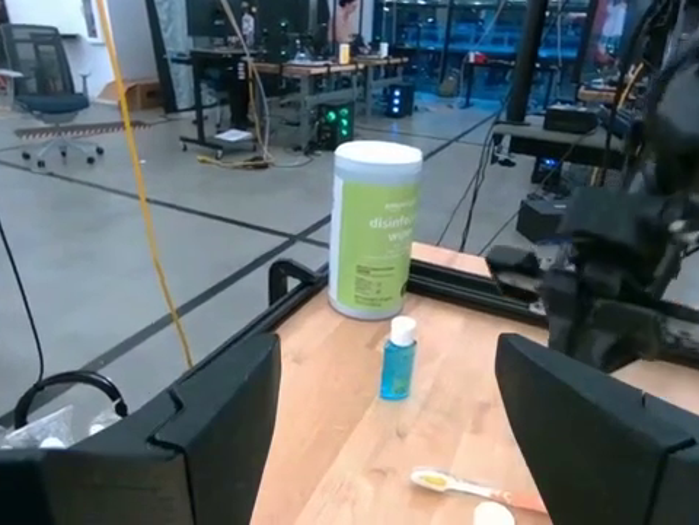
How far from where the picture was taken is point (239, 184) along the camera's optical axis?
148.82 inches

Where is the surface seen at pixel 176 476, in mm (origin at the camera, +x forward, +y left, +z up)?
(57, 21, -26)

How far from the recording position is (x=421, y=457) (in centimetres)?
42.3

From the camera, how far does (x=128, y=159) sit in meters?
4.249

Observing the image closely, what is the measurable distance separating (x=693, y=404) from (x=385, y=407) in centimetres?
33.0

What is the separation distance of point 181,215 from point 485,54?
4156 millimetres

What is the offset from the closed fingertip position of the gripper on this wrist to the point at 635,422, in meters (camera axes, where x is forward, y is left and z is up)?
(-0.045, -0.031, -0.002)

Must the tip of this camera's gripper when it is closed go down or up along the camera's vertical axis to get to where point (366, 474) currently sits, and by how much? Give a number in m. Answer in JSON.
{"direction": "down", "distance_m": 0.162}

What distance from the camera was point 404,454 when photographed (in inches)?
16.73

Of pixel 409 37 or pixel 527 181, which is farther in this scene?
pixel 409 37

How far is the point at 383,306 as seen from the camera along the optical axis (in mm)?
609

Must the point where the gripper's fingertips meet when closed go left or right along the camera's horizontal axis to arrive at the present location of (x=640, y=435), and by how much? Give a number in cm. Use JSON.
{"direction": "right", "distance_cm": 3.0}

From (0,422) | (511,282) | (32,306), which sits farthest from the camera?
(32,306)

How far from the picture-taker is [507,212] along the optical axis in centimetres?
349.3

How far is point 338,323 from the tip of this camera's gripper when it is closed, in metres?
0.505

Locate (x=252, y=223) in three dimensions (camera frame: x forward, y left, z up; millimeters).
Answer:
(3087, 635, 252)

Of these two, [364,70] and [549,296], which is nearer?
[549,296]

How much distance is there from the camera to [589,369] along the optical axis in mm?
83

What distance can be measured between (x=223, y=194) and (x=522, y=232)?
215.6 cm

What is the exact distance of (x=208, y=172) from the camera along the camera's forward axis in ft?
13.168

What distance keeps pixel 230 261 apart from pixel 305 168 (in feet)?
6.086

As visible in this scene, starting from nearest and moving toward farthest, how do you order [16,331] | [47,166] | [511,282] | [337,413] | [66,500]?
[66,500]
[511,282]
[337,413]
[16,331]
[47,166]

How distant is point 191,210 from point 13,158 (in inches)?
84.55

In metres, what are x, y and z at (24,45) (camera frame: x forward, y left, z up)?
(4.184, 2.932, 1.948)

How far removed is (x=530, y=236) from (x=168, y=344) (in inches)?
90.67

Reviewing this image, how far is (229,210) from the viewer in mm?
3281

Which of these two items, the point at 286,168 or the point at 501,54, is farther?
the point at 501,54
